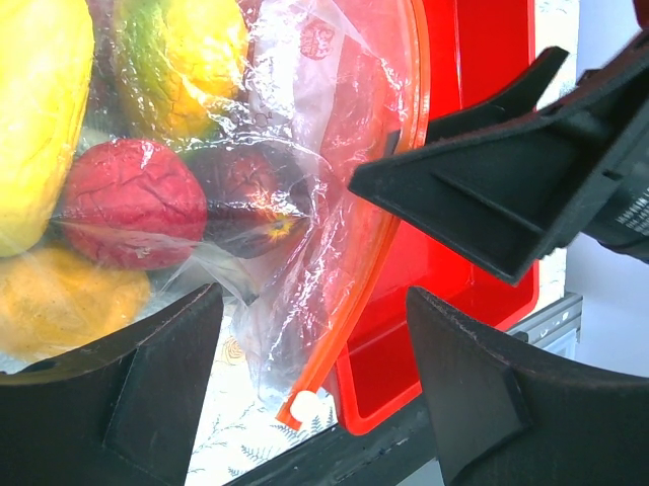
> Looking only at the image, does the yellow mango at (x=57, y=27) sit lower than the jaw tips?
no
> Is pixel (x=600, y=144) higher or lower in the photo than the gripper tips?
higher
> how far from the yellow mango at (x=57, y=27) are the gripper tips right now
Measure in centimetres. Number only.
13.9
